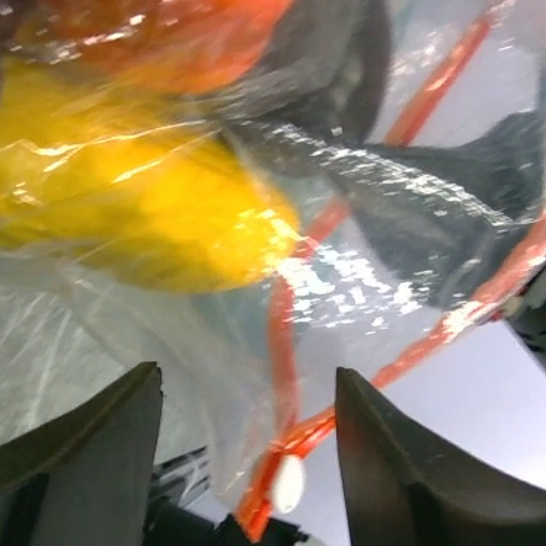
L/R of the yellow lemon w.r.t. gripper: left
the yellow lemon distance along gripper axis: 12 millimeters
